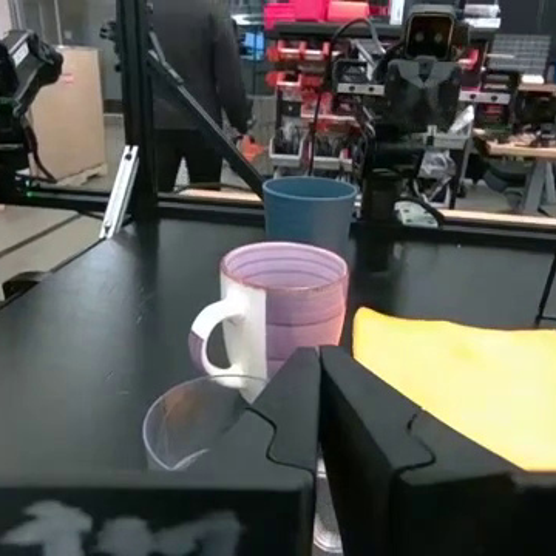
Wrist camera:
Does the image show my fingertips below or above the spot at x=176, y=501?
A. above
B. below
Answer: A. above
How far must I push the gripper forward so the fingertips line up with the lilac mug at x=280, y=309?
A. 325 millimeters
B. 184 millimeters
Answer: B. 184 millimeters
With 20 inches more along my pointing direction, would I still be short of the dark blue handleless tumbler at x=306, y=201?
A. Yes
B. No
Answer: B. No
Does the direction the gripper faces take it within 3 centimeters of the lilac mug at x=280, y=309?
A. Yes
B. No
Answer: B. No
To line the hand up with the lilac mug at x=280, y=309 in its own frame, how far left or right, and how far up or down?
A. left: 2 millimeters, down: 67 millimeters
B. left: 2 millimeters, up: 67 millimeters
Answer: A. left: 2 millimeters, down: 67 millimeters
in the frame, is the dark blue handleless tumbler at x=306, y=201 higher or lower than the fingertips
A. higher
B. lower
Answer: A. higher
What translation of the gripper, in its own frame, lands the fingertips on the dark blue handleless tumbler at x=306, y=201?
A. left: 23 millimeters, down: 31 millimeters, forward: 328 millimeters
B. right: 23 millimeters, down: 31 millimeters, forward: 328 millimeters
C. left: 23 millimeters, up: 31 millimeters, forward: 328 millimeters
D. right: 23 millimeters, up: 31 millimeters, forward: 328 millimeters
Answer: B. right: 23 millimeters, down: 31 millimeters, forward: 328 millimeters
